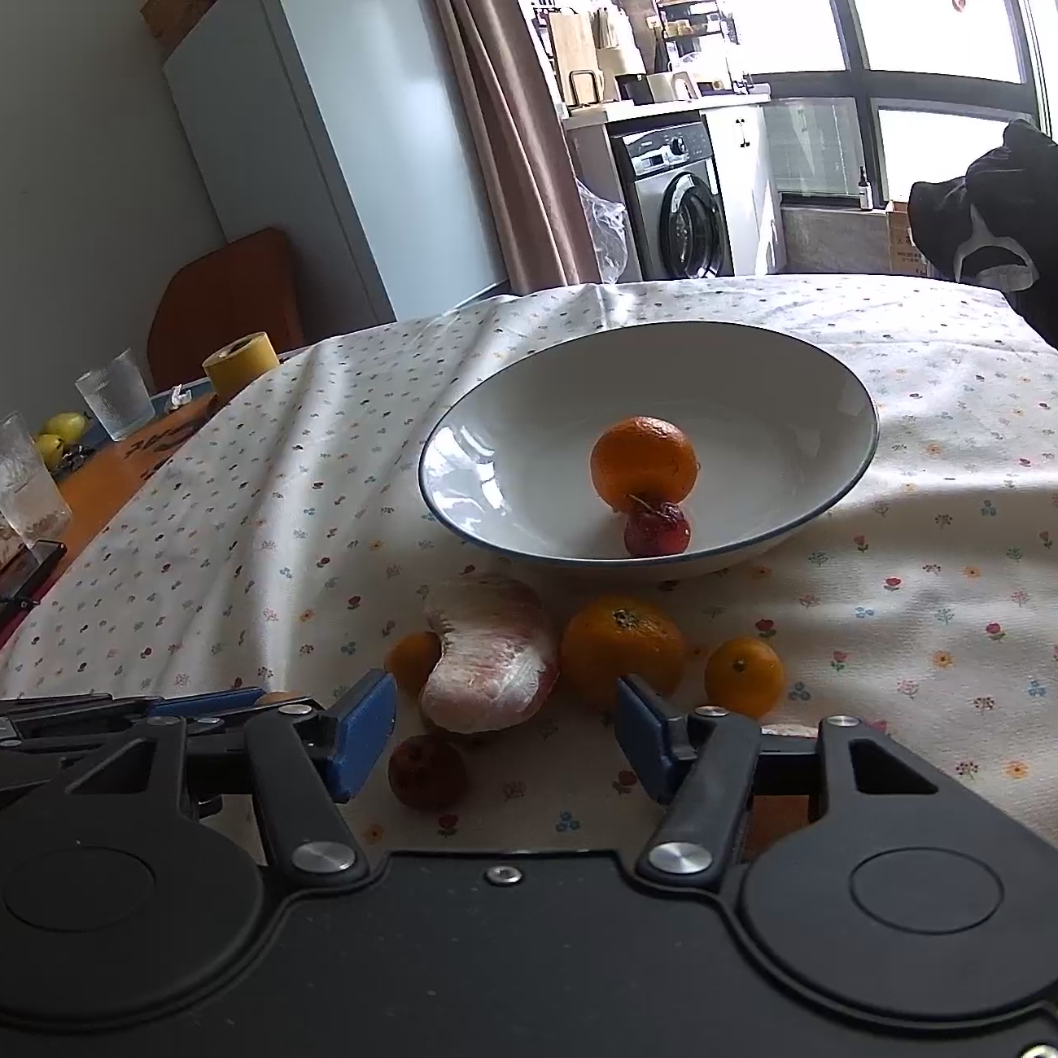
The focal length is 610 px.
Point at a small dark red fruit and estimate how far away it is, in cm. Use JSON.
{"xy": [655, 526], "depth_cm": 21.8}
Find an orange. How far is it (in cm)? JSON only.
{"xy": [641, 456], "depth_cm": 23.4}
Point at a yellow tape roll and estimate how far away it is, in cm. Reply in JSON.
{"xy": [248, 358], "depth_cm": 58.8}
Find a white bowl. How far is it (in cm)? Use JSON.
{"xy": [781, 427], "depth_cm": 26.8}
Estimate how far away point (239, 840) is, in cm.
17.9
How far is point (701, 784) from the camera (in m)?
0.072
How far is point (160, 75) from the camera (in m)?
0.968
